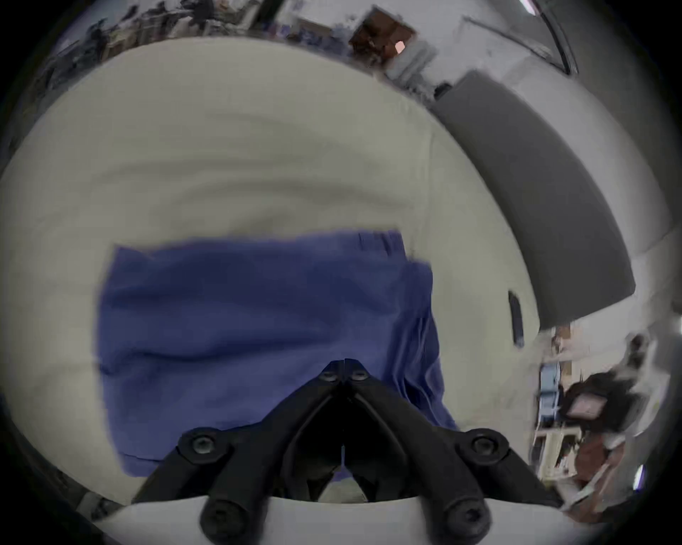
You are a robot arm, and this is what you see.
nearest to cam (point 381,207|point 357,116)	point 381,207
nearest to cam (point 201,119|point 505,223)	point 201,119
nearest to cam (point 414,172|point 509,192)	point 414,172
camera range to point 423,121 (meters)	0.702
Distance (point 381,207, point 414,172) (meters)	0.188
